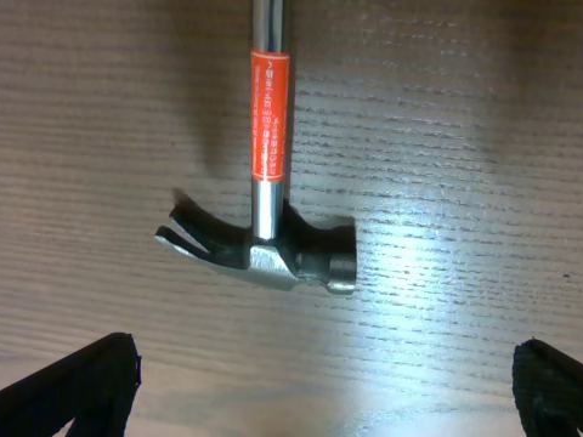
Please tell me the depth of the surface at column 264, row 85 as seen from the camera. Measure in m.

About 0.101 meters from the camera.

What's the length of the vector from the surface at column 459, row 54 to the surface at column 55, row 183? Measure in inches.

They're about 5.5 inches apart.

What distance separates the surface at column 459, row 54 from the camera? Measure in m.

Maybe 0.099 meters.

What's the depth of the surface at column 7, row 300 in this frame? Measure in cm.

The surface at column 7, row 300 sits about 18.6 centimeters away.

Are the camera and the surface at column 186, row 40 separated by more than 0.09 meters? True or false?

true

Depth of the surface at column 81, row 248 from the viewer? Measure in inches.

Roughly 6.3 inches from the viewpoint.

